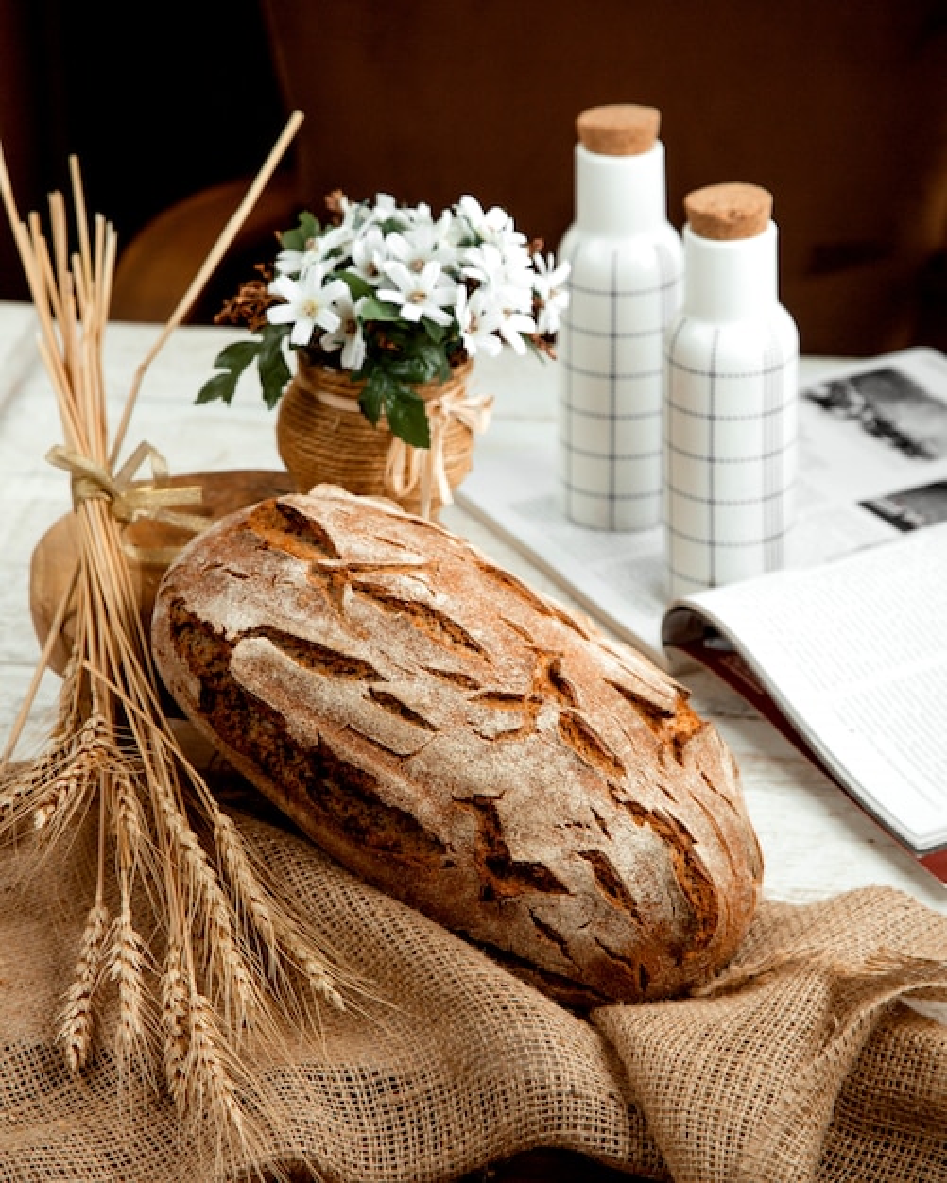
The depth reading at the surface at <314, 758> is 1.10m.
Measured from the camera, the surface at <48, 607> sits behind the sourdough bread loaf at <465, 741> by 0.16m.
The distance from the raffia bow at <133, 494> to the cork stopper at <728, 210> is 0.31m.
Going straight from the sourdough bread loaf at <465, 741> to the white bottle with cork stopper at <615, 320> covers 0.39m.
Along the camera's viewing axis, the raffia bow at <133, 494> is 1.25m out.
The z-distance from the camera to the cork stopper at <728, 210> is 1.29m.
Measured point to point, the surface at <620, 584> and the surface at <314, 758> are 0.35m apart.
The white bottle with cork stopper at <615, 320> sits 1.41m from the camera.
